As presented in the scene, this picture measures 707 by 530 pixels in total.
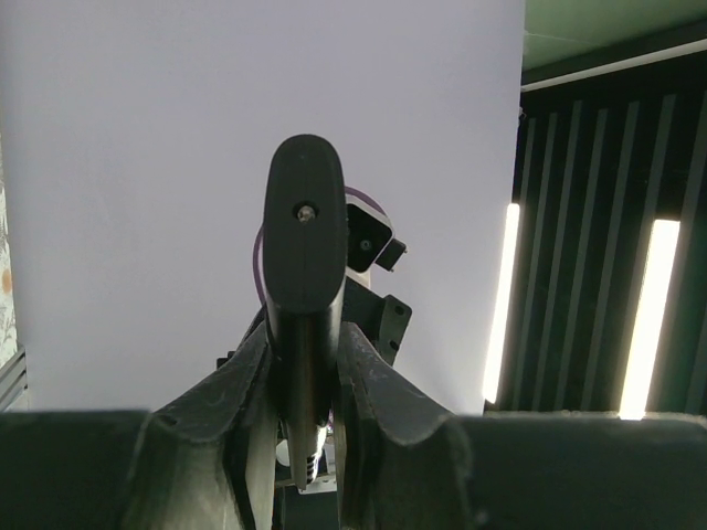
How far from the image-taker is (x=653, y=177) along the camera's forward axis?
2.150 metres

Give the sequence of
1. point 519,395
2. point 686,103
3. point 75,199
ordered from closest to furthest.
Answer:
1. point 75,199
2. point 686,103
3. point 519,395

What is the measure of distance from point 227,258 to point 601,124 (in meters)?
2.156

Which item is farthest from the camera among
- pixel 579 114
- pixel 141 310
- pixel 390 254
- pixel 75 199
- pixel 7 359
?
pixel 579 114

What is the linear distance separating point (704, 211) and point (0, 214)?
7.546 feet

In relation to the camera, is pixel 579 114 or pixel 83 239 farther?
pixel 579 114

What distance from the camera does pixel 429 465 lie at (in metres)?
0.034

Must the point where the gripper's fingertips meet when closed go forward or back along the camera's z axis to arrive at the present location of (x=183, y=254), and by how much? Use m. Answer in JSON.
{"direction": "forward", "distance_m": 0.685}

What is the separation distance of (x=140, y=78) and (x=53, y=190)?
0.234 metres

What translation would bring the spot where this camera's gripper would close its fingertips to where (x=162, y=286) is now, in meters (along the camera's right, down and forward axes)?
(-0.330, 0.019, 0.682)

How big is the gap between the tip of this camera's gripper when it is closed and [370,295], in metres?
0.174

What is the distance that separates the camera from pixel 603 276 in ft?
7.991

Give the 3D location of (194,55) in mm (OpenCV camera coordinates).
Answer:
(-269, -355, 787)

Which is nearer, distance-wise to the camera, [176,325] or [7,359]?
[7,359]

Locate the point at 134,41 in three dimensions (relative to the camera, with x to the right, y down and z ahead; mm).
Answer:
(-360, -367, 752)

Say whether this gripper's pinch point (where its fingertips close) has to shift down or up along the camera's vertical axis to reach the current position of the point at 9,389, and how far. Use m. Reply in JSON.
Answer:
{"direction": "down", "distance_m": 0.175}

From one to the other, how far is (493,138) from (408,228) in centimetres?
25.8

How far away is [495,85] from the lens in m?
0.979

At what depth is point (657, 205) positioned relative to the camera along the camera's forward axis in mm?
2151

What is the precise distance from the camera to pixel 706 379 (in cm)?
194.1

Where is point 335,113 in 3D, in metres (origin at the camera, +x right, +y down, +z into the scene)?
(-0.035, -0.282, 0.884)

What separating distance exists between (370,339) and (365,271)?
0.074 meters

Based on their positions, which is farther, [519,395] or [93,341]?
[519,395]

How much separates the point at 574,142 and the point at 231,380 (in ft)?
8.852

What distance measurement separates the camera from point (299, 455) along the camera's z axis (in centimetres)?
12.7

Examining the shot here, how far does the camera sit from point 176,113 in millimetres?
792

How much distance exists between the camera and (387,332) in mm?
300
